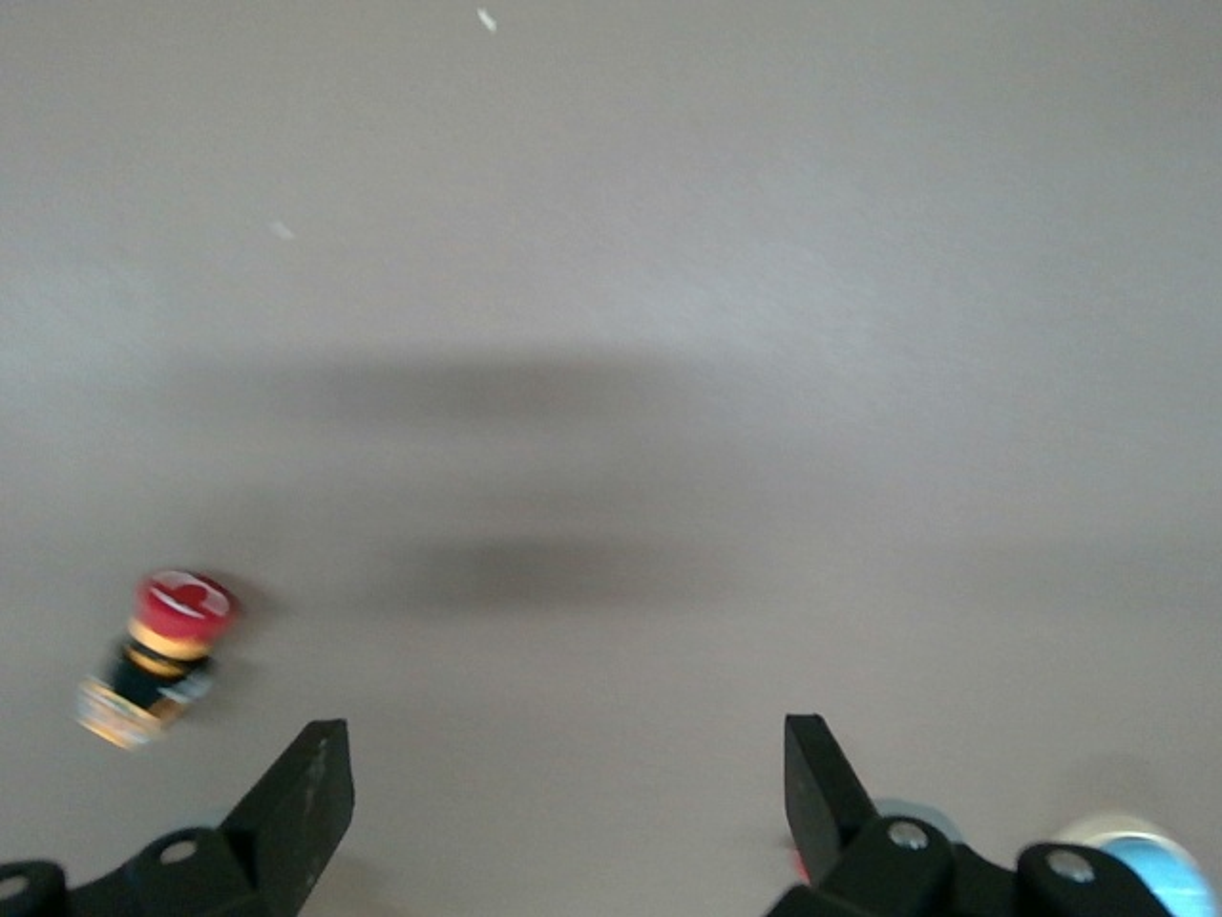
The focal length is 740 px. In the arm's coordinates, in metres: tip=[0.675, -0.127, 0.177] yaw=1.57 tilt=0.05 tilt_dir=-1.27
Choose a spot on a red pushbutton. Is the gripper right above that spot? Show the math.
Red pushbutton: pixel (159, 656)
Spot straight below the gripper: (606, 539)
Gap right in the picture ≈ -0.202 m
Gap up in the picture ≈ -0.047 m
Picture right, in the arm's axes = (cos(yaw), sin(yaw)) = (cos(1.57), sin(1.57)) = (0.001, 1.000)
Picture up, in the arm's axes = (-sin(yaw), cos(yaw)) = (-1.000, 0.001)
Move = gap right × picture right + gap up × picture up = -0.202 × (0.001, 1.000) + (-0.047) × (-1.000, 0.001) = (0.047, -0.202) m
Target = tip + move = (0.675, -0.127) + (0.047, -0.202) = (0.722, -0.329) m
Distance to move = √(0.047² + (-0.202)²) = 0.207 m
Lined up (within 0.02 m)? 0.207 ≥ 0.02, so no
